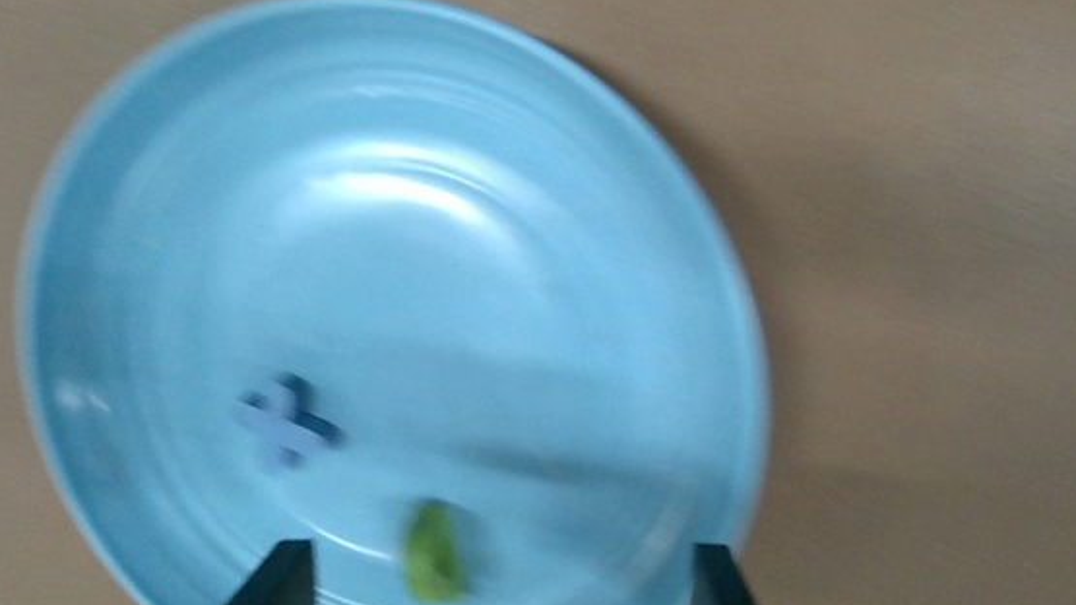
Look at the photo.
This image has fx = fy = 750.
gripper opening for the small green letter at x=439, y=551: 16 millimeters.
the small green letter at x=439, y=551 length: 27 millimeters.
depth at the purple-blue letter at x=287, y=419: 214 millimeters.
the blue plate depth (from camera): 202 millimeters.
